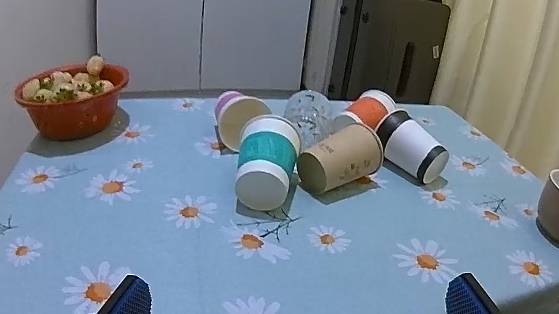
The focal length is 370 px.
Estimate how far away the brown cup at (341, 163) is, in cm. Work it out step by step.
Actual span ≈ 5.9 cm
Endpoints: (330, 135), (348, 182)
Apparent span = √((348 − 330)² + (182 − 135)²) = 50 px
Depth = focal length × actual span / apparent span = 370 × 5.9 / 50 = 43.7 cm
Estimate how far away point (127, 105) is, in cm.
58.8
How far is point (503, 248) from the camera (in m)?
0.38
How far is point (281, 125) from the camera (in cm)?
42.1
